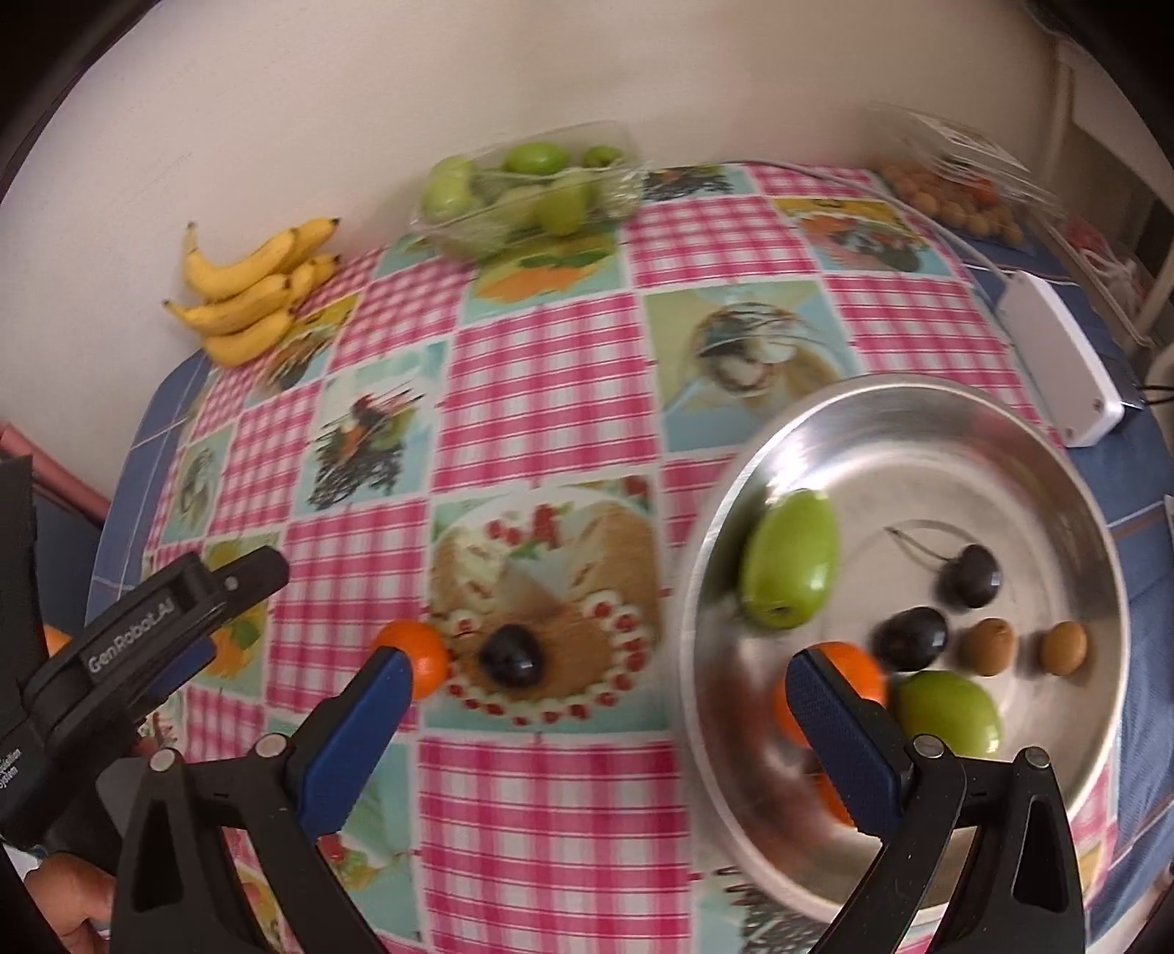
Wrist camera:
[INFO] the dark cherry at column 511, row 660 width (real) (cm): 2.8
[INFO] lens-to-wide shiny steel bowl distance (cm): 17.7
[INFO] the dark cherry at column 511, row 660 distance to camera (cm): 17.4
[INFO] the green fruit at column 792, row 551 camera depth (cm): 15.2
